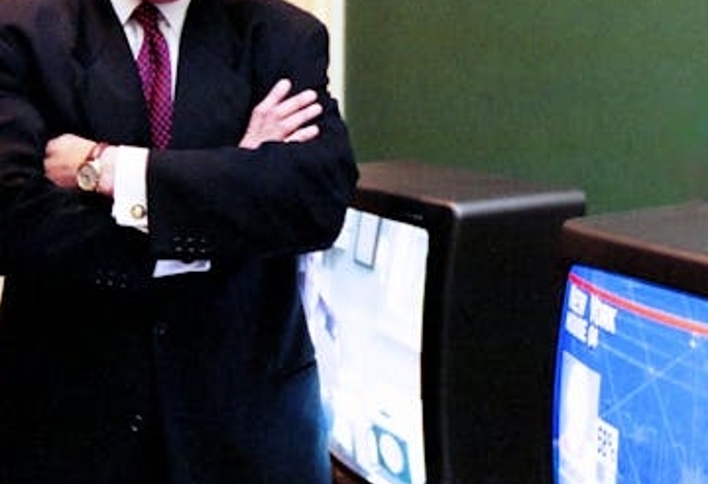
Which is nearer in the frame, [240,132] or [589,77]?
[240,132]

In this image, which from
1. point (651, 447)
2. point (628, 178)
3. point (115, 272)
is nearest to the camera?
point (651, 447)

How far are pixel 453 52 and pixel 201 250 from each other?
3.13ft

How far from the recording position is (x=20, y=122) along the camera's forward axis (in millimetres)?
1487

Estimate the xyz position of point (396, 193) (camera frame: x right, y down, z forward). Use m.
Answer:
(0.05, -0.06, 1.53)

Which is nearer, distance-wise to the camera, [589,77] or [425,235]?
[425,235]

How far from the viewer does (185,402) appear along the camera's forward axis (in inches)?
59.8

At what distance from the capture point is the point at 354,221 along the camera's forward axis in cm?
165

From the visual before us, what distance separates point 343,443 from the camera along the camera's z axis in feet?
5.70

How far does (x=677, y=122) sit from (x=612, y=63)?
0.55 ft

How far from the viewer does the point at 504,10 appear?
6.92ft

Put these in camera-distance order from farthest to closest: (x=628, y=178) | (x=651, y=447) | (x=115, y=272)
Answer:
(x=628, y=178)
(x=115, y=272)
(x=651, y=447)

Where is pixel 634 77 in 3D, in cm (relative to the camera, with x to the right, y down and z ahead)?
(39, -23, 180)

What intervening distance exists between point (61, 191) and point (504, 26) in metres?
0.92

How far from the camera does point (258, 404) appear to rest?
156 centimetres

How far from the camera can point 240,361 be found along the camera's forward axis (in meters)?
1.56

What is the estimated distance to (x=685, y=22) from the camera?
66.9 inches

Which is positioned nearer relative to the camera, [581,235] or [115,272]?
[581,235]

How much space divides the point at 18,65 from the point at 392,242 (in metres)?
0.50

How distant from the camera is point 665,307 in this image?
1.05 meters

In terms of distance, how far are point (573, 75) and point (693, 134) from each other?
288mm

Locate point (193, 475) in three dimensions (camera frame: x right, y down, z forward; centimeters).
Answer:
(-19, 28, 153)

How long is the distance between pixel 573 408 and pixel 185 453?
0.51m
